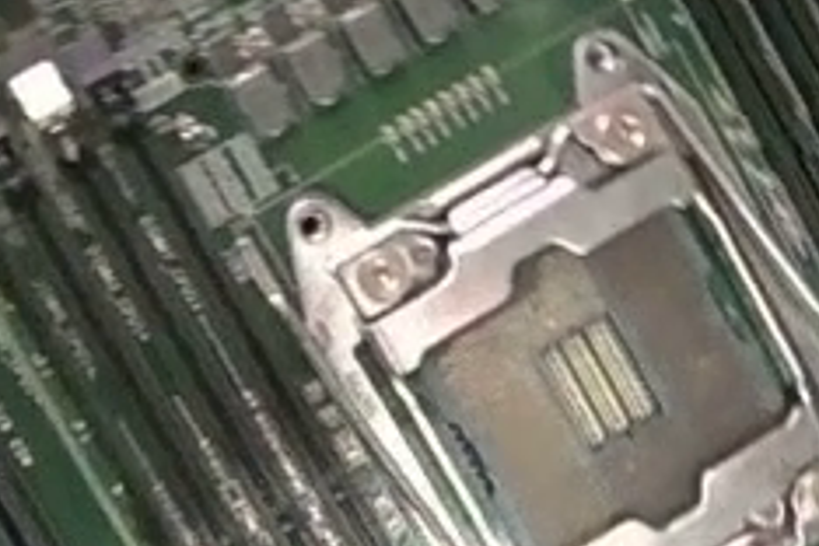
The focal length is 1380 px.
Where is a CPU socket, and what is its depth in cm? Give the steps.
Pixel: (586, 355)
Edge pixels: (405, 493), (790, 252)
Size in the image = sqrt((790 - 405)^2 + (493 - 252)^2) = 454 px
Actual size: about 7.6 cm
Depth = focal length * actual size / size in the image = 1380 * 7.6 / 454 = 23.1 cm
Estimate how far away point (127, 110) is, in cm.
22.4
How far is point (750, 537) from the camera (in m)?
0.23
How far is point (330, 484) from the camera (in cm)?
23.2
